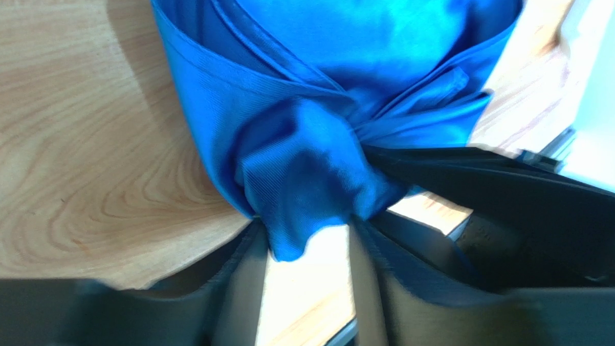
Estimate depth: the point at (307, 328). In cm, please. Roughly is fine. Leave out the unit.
22
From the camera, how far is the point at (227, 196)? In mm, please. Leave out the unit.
132
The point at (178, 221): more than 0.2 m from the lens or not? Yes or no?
No
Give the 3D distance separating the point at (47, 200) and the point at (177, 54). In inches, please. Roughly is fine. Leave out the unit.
2
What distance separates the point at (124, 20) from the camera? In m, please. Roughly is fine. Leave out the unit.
0.10
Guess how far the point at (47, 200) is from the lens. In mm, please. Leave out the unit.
101
